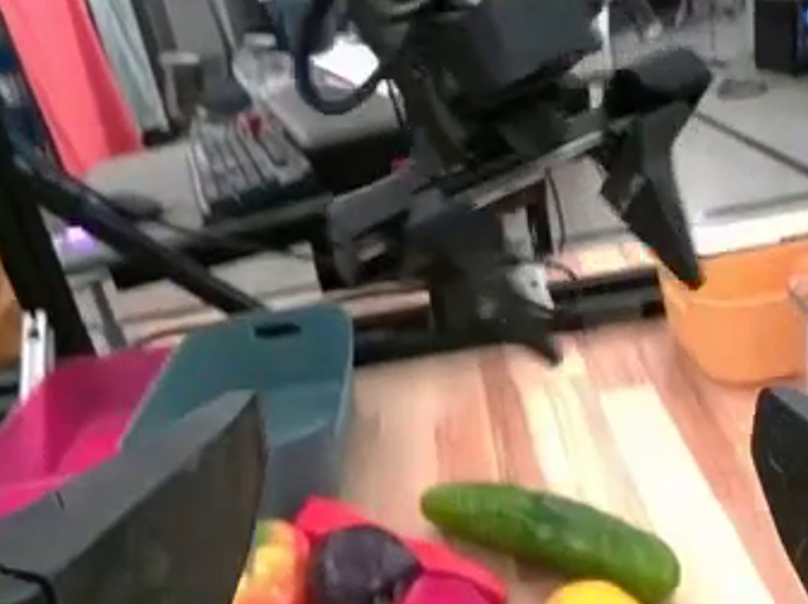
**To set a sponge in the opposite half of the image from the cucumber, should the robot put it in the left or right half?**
Left

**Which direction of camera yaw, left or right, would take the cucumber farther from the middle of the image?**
Left

